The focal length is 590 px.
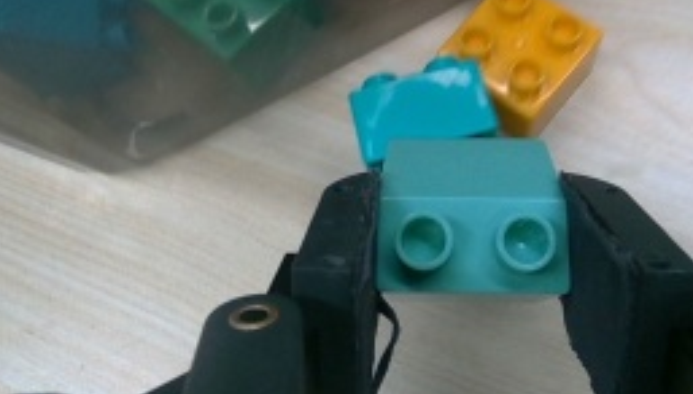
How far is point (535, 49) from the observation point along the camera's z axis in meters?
0.147

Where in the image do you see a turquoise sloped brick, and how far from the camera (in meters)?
(422, 106), 0.127 meters

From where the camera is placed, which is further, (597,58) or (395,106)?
(597,58)

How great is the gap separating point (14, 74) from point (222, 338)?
83mm

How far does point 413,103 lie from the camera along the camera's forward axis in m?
0.126

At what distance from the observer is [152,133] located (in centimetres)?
16.3

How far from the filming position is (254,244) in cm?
16.8

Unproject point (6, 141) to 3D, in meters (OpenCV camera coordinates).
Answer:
(-0.080, -0.013, 0.149)

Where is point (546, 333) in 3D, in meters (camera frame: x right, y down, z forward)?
(0.050, 0.034, 0.143)

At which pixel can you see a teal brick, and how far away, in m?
(470, 211), 0.091 m

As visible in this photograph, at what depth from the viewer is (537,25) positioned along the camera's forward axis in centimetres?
14.9

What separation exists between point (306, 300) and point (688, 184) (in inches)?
4.72

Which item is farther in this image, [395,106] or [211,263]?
[211,263]

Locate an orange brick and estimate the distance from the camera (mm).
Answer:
(524, 47), 147 mm

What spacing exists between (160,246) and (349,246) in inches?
4.34

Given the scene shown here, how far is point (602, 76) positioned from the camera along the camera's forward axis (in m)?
0.160

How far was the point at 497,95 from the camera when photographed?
0.145 m

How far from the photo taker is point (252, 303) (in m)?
0.074

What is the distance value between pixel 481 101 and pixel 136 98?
82 mm

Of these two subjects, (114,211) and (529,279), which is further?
(114,211)
